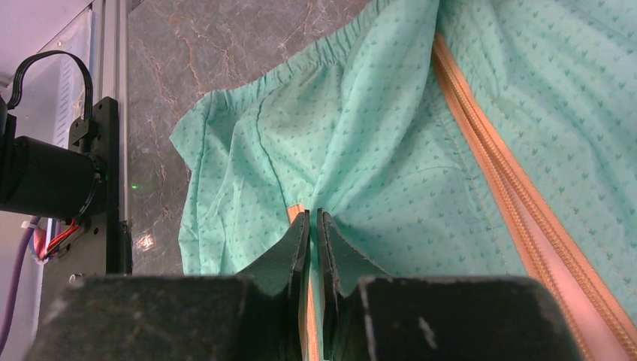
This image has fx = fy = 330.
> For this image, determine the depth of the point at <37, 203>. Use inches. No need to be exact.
10
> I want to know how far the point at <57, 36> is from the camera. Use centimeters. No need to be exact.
46
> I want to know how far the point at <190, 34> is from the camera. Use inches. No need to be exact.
12
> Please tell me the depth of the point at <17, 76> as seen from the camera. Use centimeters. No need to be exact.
25
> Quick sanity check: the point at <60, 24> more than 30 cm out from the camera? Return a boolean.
true
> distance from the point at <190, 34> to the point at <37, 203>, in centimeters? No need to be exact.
20
